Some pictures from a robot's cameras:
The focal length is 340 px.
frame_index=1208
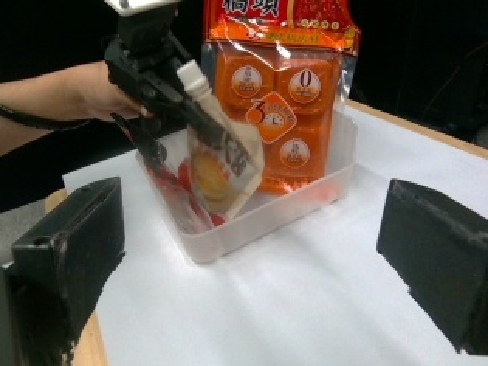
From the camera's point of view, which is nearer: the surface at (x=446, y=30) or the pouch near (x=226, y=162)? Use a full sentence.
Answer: In this photo, of the surface at (x=446, y=30) and the pouch near (x=226, y=162), the one closer to the camera is the pouch near (x=226, y=162).
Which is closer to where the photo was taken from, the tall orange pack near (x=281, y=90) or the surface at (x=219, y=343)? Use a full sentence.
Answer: In the depth comparison of the tall orange pack near (x=281, y=90) and the surface at (x=219, y=343), the closer one is the surface at (x=219, y=343).
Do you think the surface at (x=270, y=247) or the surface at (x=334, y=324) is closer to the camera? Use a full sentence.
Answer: Between the surface at (x=270, y=247) and the surface at (x=334, y=324), the lens is nearest to the surface at (x=334, y=324).
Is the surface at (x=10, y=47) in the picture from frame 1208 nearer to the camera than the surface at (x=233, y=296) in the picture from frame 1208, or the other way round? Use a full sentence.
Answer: In the comparison between the surface at (x=233, y=296) in the picture from frame 1208 and the surface at (x=10, y=47) in the picture from frame 1208, the closer to the camera is the surface at (x=233, y=296) in the picture from frame 1208.
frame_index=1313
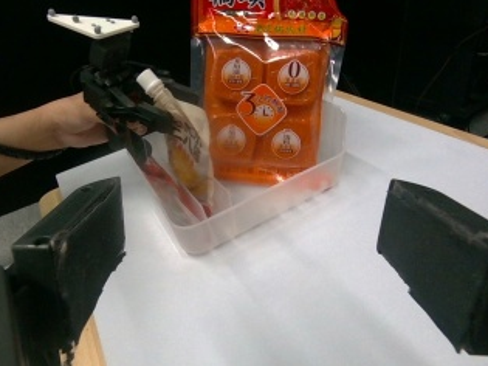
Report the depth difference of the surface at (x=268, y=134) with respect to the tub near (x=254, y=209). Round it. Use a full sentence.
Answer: The range offset of the surface at (x=268, y=134) beyond the tub near (x=254, y=209) is 6 cm.
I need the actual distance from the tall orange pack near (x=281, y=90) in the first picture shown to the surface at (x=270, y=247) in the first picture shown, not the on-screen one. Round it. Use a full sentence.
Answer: The straight-line distance between the tall orange pack near (x=281, y=90) in the first picture shown and the surface at (x=270, y=247) in the first picture shown is 18 cm.
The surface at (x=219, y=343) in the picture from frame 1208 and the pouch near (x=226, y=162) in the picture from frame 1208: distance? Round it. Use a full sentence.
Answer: The distance separating the surface at (x=219, y=343) in the picture from frame 1208 and the pouch near (x=226, y=162) in the picture from frame 1208 is roughly 16 cm.
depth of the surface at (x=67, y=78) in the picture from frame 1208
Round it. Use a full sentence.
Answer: The photo places the surface at (x=67, y=78) in the picture from frame 1208 at a depth of 35 cm.
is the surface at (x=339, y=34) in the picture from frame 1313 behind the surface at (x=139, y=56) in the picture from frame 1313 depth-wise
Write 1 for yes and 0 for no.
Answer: 0
